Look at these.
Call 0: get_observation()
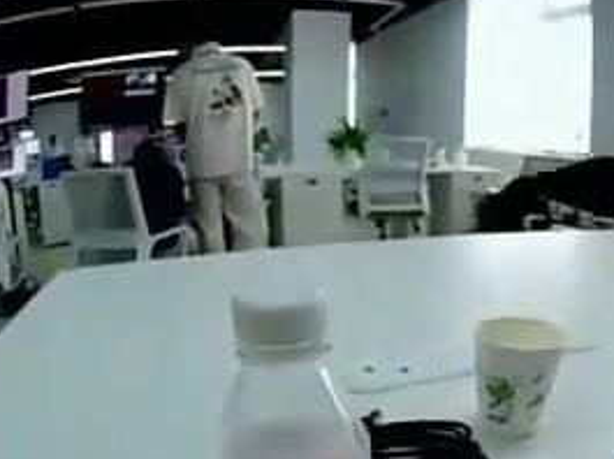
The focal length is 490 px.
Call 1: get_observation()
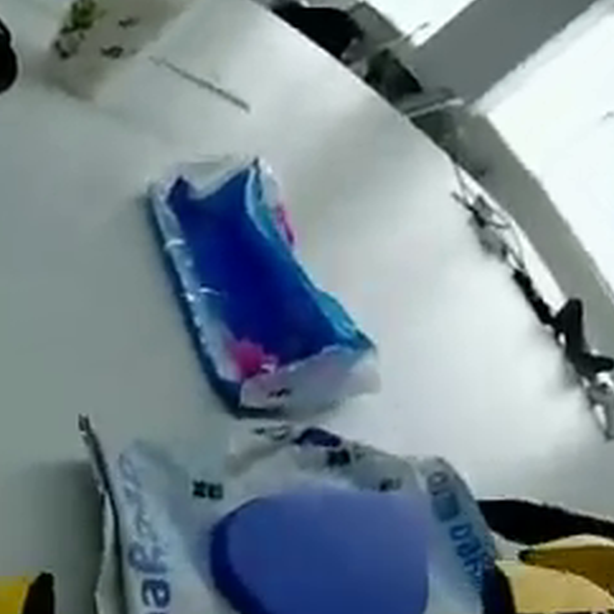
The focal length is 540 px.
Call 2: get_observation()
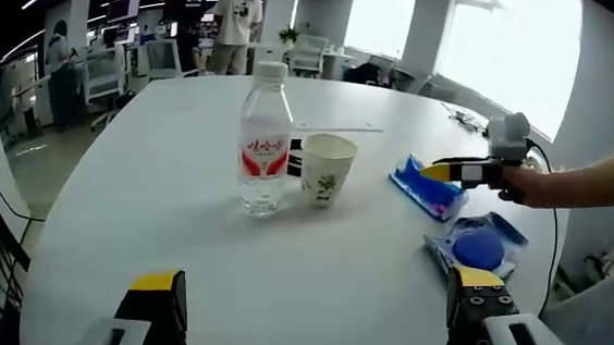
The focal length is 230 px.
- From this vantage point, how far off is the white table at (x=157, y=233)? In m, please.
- About 0.217 meters.
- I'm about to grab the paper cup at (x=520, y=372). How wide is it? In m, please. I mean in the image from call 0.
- Close to 0.059 meters.
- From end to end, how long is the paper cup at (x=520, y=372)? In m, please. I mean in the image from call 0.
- 0.096 meters or so.
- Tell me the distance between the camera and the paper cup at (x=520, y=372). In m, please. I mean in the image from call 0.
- Its depth is about 0.349 meters.
